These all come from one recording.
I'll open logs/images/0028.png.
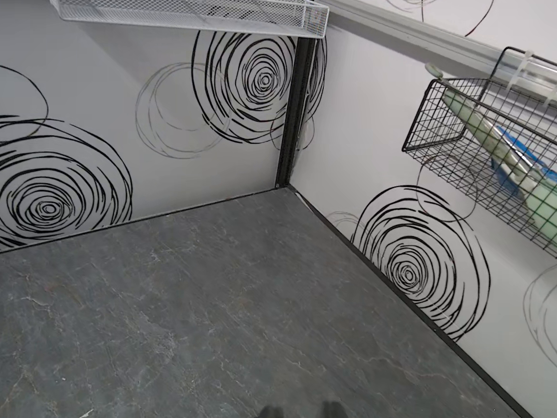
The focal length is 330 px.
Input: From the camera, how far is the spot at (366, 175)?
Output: 734 mm
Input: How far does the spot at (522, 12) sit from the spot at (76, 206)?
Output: 813 mm
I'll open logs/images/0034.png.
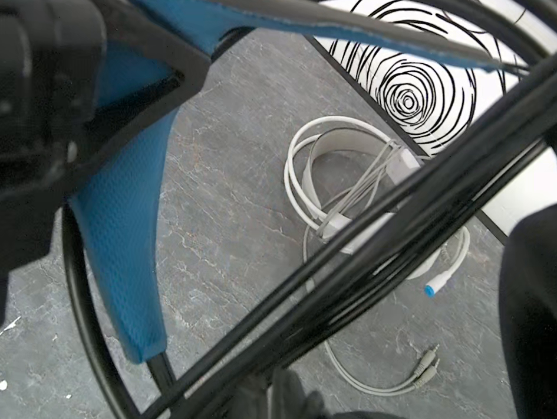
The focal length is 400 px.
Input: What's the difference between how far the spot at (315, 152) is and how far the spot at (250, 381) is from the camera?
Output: 439 mm
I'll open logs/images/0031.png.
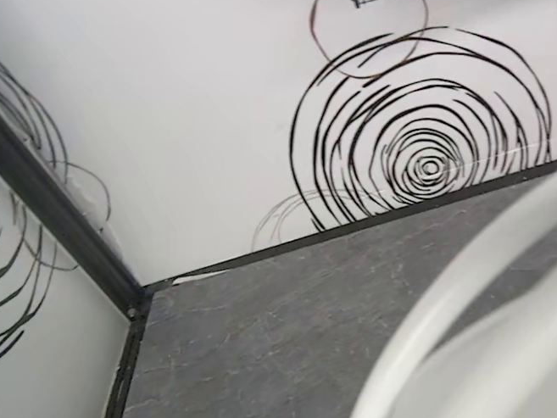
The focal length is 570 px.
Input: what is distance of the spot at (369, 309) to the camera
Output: 596 mm
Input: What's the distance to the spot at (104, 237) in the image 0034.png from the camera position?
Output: 134 mm
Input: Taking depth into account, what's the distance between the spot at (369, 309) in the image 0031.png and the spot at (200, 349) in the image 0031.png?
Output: 199 mm
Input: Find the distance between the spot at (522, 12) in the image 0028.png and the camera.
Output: 439 mm
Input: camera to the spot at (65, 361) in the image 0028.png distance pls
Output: 454 mm
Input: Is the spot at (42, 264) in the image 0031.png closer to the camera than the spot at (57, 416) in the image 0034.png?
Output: nope
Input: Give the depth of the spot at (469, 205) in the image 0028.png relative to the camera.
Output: 555 mm
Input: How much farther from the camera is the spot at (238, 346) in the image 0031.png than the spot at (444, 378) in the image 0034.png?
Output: 162 mm
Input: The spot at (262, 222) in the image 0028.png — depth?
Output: 761 mm
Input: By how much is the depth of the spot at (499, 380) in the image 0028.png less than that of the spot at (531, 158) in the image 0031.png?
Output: 123 mm
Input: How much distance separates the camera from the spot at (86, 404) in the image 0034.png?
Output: 363 mm
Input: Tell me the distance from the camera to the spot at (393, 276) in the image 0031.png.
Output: 611 mm
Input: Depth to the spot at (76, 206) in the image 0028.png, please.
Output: 684 mm
